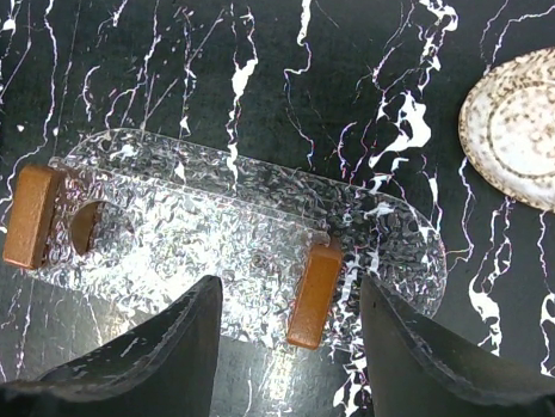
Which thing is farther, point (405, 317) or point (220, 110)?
point (220, 110)

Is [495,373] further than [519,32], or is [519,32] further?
[519,32]

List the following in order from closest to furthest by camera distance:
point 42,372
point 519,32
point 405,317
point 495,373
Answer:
point 495,373 < point 405,317 < point 519,32 < point 42,372

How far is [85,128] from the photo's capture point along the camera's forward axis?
0.351 metres

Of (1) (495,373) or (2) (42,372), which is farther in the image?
(2) (42,372)

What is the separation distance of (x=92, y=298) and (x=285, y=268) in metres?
0.173

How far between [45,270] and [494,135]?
0.305m

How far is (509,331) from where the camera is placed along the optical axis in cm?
33.2

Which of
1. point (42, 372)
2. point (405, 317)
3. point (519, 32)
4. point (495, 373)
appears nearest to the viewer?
point (495, 373)

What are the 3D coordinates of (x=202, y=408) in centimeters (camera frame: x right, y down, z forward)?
(-1.8, 4.9, 11.4)

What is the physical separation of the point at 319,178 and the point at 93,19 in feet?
0.653

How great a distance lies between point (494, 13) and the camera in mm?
322

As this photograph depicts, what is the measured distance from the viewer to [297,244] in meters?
0.270

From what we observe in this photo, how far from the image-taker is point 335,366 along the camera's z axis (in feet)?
1.130

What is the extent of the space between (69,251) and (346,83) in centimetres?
21.4

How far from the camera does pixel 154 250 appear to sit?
27.8cm

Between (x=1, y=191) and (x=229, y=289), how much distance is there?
20.7 cm

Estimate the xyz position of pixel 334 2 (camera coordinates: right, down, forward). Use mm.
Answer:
(40, -144, 331)

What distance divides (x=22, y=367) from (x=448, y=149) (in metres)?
0.363

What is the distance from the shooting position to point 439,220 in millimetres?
332

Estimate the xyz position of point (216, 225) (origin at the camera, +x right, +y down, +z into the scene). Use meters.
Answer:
(-0.035, 0.010, 0.274)

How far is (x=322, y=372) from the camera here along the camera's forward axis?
0.346 meters

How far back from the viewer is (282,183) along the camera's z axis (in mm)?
340
